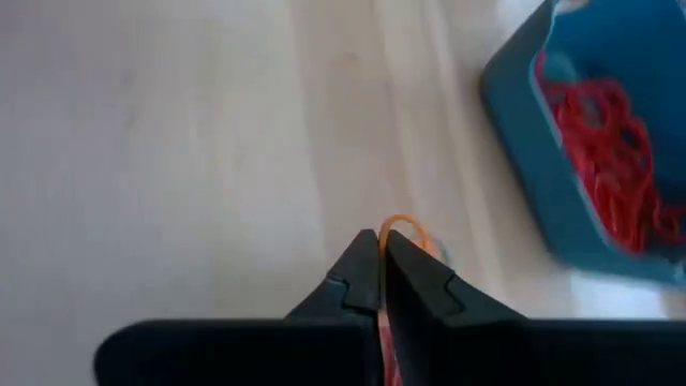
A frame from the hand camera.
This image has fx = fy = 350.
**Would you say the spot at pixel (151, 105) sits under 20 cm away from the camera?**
Yes

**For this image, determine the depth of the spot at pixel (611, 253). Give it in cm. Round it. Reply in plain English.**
17 cm.

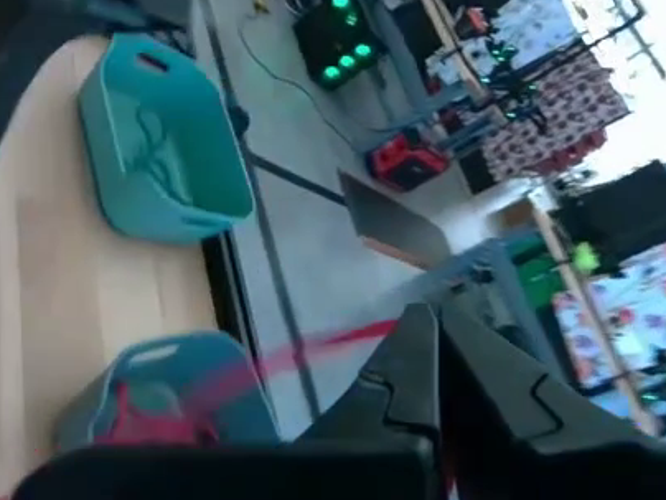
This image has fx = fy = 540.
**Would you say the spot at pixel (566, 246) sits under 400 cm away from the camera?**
Yes

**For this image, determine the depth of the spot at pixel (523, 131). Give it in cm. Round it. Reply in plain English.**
457 cm.

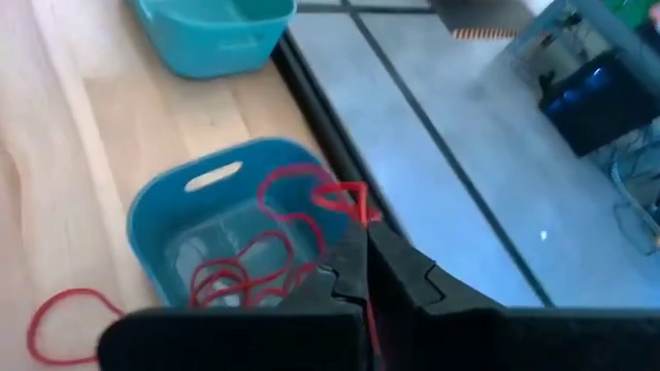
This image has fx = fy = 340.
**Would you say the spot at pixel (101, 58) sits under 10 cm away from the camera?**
No

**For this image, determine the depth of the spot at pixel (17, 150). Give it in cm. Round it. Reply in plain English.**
19 cm.

